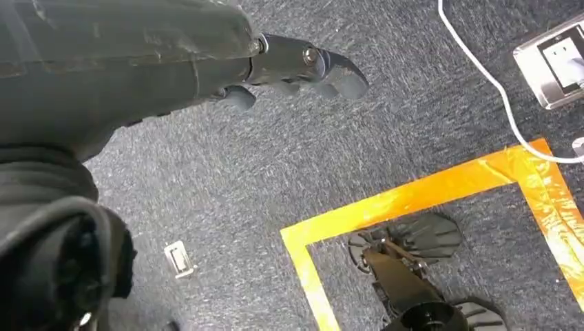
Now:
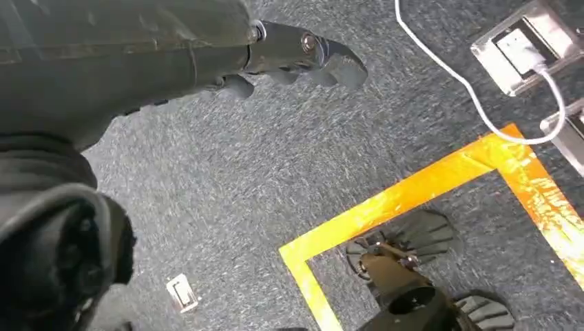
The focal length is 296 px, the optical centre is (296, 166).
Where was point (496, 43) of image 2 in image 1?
[542, 50]
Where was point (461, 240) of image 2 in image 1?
[467, 247]
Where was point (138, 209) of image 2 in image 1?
[142, 172]
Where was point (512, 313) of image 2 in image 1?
[507, 324]
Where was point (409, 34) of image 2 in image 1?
[448, 29]
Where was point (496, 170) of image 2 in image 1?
[516, 183]
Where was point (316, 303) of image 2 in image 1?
[311, 286]
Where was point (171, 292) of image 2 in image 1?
[168, 256]
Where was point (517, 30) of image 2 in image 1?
[568, 39]
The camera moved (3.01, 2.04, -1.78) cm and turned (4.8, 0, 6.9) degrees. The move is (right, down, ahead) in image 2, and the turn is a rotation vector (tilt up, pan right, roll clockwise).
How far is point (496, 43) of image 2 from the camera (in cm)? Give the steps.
In image 1: (542, 50)
Lens distortion: small
Corrected for the turn = (542, 50) rotated by (-4.8, 0, -6.9) degrees = (520, 50)
Parallax in x = 520 - 496 = 24 px
Pixels from centre = 520 - 296 = 224 px
Depth = (focal length * move right - pixels from centre * move ahead) / parallax = (296 * 3.01 - 224 * (-1.78)) / 24 = (890.96 - (-398.72)) / 24 = 1289.68 / 24 = 53.7 cm
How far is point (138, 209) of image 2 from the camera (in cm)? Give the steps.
In image 1: (142, 172)
Lens distortion: small
Corrected for the turn = (142, 172) rotated by (-4.8, 0, -6.9) degrees = (144, 216)
Parallax in y = 216 - 209 = 7 px, too small to triangulate
Depth ~ 106.6 cm
